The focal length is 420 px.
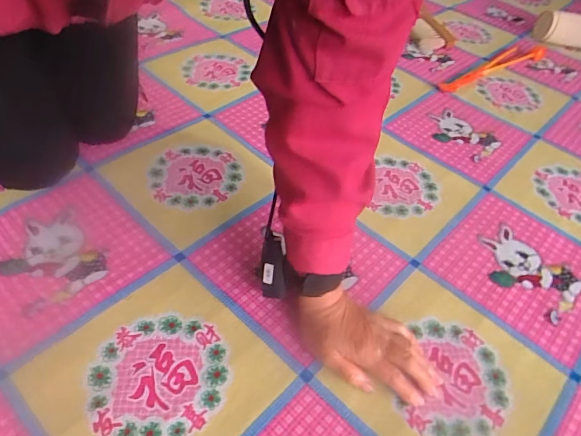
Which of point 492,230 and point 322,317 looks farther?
point 492,230

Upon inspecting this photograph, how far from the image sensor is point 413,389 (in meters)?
0.43

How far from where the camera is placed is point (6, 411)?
408mm

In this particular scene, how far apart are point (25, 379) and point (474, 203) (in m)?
0.62

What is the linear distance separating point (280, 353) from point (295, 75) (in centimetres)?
29.7

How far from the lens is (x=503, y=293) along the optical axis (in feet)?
1.76

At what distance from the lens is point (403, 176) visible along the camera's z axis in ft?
2.21

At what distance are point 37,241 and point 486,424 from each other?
55.9 cm

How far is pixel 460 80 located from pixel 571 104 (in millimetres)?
227

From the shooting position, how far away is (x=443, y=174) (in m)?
0.68

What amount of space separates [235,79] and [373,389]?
612mm

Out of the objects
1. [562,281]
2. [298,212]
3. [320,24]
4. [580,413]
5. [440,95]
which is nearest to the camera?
[320,24]

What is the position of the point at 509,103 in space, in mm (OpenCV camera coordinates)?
(440, -230, 853)

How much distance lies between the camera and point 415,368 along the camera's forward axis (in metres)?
0.44

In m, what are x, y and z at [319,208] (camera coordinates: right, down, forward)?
(0.027, -0.009, 0.396)

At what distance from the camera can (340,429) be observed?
1.373 ft

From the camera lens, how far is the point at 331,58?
11.84 inches

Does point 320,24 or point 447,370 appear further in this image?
point 447,370

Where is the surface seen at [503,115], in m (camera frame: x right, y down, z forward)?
(0.415, -0.200, 0.828)

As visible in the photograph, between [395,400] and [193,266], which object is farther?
[193,266]

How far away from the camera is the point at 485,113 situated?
2.718 feet

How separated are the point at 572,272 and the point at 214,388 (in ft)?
1.61

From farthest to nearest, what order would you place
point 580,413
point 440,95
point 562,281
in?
point 440,95
point 562,281
point 580,413
